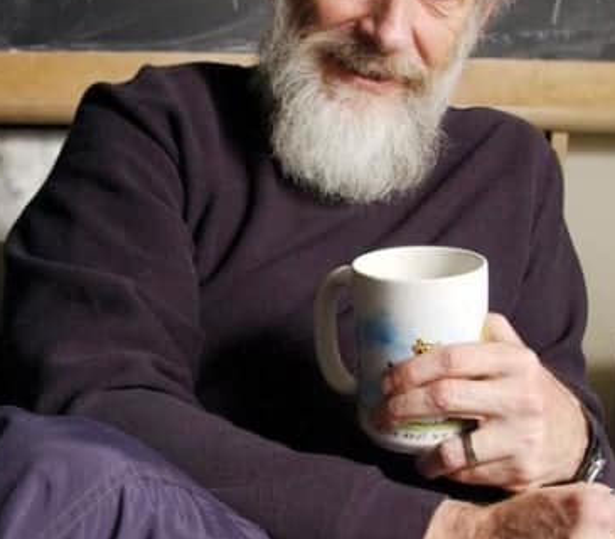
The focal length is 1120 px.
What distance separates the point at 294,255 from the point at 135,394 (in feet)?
0.88

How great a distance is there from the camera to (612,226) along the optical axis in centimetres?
181

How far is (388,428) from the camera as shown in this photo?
0.86 meters

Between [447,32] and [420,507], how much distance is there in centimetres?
56

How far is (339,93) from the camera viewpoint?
45.4 inches

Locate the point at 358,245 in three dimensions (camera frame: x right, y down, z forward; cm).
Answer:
(5, -3, 115)

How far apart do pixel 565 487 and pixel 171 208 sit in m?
0.45

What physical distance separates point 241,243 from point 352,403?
192 millimetres

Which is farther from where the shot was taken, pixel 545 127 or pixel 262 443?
pixel 545 127

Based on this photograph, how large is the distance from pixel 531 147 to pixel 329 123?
0.25 m

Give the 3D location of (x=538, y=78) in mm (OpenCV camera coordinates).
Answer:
(368, -305, 1784)

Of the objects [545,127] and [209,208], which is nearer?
[209,208]

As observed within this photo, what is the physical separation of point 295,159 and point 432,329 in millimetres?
351

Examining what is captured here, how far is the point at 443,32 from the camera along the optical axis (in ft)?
3.87

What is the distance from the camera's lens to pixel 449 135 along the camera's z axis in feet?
4.10

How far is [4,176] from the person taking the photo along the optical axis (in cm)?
168

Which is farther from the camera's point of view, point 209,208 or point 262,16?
point 262,16

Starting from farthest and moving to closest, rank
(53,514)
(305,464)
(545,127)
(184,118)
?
(545,127), (184,118), (305,464), (53,514)

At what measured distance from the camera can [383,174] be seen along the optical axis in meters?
1.14

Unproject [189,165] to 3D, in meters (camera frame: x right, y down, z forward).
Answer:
(-0.12, -0.10, 1.10)

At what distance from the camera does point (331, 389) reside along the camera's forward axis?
1.10m

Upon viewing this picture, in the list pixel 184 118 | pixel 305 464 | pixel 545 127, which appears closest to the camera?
pixel 305 464

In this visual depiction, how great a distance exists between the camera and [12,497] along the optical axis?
25.5 inches
